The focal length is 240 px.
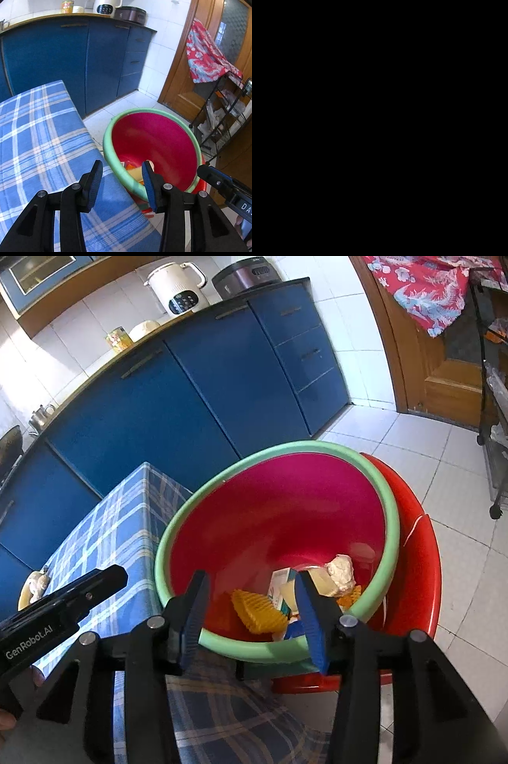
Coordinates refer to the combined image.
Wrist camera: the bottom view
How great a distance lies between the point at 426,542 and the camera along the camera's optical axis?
6.80 inches

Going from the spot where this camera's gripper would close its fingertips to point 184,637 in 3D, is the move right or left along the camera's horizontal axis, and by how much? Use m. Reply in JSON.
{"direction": "left", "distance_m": 0.025}

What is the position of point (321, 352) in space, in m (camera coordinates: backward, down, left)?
(-0.950, -0.770, -0.327)

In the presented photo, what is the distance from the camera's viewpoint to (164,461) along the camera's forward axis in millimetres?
737

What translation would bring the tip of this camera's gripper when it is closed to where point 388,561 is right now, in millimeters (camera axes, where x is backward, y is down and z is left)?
(-27, -1, -100)

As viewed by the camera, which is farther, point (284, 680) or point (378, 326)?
point (378, 326)

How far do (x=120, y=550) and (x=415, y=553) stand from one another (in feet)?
1.108

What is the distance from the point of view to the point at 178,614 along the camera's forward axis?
0.083 metres

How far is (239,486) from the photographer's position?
322mm

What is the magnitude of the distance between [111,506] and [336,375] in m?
1.195

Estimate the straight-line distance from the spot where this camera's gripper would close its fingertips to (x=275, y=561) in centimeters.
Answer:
30.6

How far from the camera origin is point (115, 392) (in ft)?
1.823

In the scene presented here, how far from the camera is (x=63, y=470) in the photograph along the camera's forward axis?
539 millimetres

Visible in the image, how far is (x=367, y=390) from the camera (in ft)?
3.492

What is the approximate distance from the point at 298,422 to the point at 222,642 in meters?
1.028

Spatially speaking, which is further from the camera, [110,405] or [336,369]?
[336,369]

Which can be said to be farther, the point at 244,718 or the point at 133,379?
the point at 133,379

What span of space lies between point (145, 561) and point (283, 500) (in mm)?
203

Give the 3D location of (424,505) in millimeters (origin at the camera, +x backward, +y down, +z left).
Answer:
(-673, -19, -586)

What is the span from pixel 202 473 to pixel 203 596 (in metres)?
0.775

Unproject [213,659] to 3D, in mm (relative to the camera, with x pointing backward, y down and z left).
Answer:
(-215, 159, 43)

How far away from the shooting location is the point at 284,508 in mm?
351

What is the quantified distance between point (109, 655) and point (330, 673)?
7.6 cm

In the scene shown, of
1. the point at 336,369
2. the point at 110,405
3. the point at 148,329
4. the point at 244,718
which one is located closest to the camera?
the point at 244,718

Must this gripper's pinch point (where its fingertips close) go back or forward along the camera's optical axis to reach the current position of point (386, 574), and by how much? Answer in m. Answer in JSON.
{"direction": "forward", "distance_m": 0.023}

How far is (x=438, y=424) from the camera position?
32.95 inches

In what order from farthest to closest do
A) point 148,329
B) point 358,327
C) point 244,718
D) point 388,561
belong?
point 358,327 → point 148,329 → point 244,718 → point 388,561
